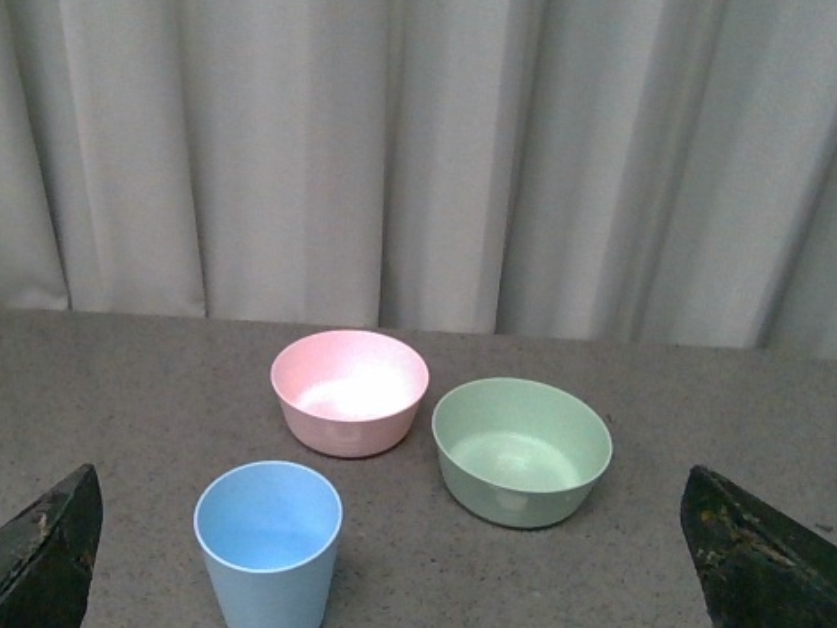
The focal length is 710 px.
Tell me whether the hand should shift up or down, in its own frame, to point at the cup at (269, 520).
down
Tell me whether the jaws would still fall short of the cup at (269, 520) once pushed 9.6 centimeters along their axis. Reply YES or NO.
YES
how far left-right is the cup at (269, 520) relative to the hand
3.8 centimeters to the left
